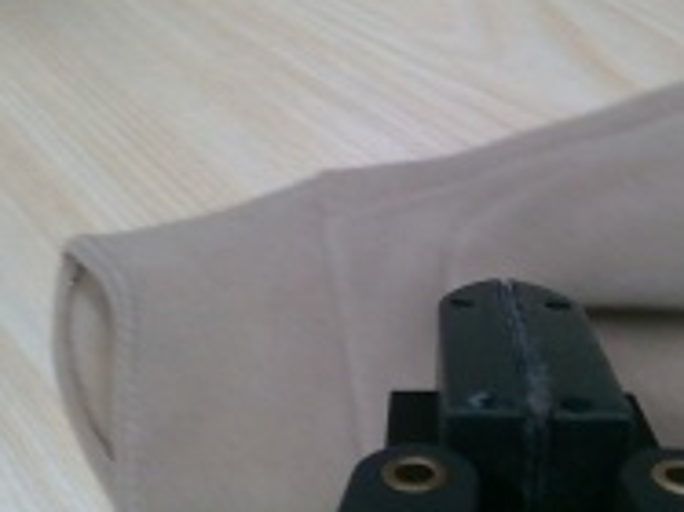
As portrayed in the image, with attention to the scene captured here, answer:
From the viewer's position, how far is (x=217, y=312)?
0.164 metres

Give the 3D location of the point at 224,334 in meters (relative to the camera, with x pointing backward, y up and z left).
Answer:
(-0.161, -0.016, 0.023)

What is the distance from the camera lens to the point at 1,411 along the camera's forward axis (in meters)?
0.171

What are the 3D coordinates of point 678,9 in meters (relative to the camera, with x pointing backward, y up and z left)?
(-0.197, 0.063, -0.086)

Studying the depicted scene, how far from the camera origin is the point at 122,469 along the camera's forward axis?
5.54 inches

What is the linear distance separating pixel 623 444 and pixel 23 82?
196mm

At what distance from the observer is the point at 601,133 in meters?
0.173

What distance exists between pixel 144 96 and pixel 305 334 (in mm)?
89

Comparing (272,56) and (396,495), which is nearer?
(396,495)

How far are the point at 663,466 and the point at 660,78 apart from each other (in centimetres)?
14.0

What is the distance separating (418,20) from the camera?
209 mm

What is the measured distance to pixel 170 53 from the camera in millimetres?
219

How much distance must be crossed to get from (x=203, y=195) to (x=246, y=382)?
0.057 m

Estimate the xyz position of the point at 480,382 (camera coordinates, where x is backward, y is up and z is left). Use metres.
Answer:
(-0.082, -0.013, -0.015)

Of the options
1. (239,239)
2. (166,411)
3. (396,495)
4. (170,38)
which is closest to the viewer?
(396,495)

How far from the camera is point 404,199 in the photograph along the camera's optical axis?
0.568ft

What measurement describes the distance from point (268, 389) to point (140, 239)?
0.052 meters

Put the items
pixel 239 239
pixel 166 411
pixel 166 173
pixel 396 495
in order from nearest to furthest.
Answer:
pixel 396 495
pixel 166 411
pixel 239 239
pixel 166 173

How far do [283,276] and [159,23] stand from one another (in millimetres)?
96

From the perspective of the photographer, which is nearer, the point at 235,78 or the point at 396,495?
the point at 396,495

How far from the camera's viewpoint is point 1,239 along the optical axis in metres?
0.195

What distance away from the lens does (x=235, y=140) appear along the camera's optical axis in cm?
19.9
